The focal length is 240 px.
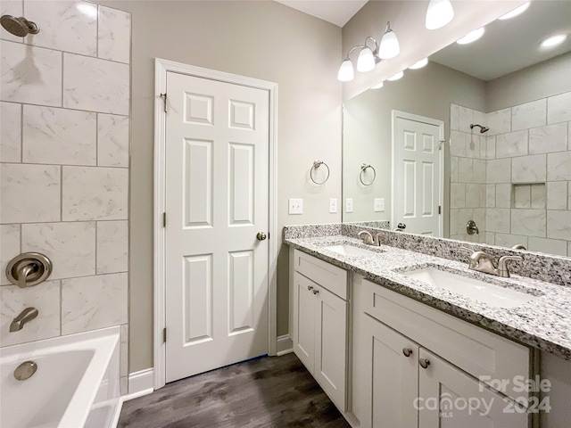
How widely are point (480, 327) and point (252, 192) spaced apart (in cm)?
143

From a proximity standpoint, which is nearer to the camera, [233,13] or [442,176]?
[442,176]

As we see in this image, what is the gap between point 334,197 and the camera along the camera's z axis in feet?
6.80

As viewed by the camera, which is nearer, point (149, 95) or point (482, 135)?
point (482, 135)

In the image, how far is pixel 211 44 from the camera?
161cm

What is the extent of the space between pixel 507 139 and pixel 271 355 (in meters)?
1.95

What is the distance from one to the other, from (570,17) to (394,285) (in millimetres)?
1207

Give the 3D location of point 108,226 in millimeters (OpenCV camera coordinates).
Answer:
(-1018, 69, 1382)

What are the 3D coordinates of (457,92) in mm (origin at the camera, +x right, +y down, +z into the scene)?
(930, -659, 1302)

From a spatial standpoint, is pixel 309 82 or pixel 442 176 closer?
pixel 442 176

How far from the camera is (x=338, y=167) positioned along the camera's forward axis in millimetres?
2082

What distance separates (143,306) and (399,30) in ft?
7.93

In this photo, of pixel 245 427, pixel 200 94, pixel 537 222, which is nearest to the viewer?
pixel 537 222

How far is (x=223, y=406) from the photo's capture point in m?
1.38

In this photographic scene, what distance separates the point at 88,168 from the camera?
1328 mm

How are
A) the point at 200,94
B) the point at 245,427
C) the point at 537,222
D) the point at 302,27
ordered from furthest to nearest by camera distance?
the point at 302,27 → the point at 200,94 → the point at 245,427 → the point at 537,222

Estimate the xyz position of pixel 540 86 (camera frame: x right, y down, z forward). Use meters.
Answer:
(1.04, -0.52, 0.98)

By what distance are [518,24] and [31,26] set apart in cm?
226

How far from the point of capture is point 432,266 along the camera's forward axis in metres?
1.20

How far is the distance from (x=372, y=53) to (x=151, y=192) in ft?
5.91

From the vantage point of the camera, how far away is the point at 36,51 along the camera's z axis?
121cm

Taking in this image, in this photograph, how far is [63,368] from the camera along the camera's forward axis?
3.98 feet

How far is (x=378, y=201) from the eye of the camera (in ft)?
6.05
